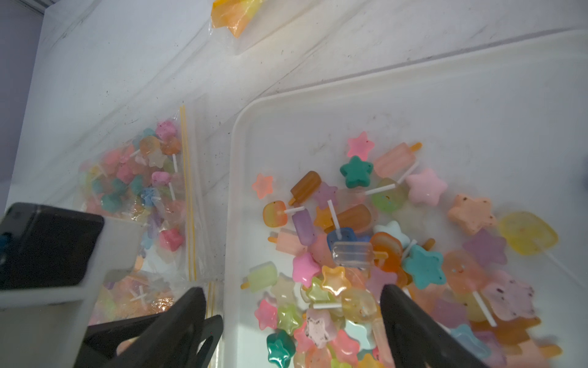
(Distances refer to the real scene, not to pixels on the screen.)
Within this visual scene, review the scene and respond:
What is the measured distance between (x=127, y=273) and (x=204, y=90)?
0.20 metres

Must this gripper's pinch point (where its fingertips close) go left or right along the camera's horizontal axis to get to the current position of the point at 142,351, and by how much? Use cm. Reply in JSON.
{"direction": "left", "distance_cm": 4.5}

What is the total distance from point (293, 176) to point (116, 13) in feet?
1.35

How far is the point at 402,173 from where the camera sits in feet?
0.49

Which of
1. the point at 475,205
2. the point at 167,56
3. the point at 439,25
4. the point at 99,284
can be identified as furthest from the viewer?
the point at 167,56

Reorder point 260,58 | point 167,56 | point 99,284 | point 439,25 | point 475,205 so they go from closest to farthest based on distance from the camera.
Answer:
point 99,284 → point 475,205 → point 439,25 → point 260,58 → point 167,56

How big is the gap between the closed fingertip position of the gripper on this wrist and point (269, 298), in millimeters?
97

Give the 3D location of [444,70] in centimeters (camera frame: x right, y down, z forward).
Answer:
(11.2, -7.3, 14.9)

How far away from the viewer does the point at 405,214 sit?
14.7 centimetres

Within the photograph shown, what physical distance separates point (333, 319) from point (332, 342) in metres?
0.01

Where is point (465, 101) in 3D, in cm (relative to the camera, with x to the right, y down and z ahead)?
(12.3, -5.0, 14.3)

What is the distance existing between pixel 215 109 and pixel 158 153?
8.0 centimetres

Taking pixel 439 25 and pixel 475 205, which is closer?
pixel 475 205

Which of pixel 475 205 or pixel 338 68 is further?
pixel 338 68

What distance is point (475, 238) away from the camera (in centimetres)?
13.0

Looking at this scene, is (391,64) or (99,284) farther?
(391,64)

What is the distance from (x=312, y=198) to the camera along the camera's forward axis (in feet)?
0.57

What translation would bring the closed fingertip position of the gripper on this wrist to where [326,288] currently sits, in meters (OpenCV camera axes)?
(0.026, 0.021, 0.051)

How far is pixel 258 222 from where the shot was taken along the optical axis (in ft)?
0.63

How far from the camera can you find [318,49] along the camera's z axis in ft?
0.64

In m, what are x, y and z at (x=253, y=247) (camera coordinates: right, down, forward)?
(-0.034, 0.058, 0.191)

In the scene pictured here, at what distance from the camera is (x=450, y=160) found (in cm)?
14.3

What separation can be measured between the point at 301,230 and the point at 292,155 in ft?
0.21

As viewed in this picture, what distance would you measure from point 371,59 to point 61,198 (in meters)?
0.48

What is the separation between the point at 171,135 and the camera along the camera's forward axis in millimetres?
240

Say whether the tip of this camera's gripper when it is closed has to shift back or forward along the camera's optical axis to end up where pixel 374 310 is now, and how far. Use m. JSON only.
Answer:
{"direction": "forward", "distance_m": 0.039}

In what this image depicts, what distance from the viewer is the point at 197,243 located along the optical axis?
21.4 cm
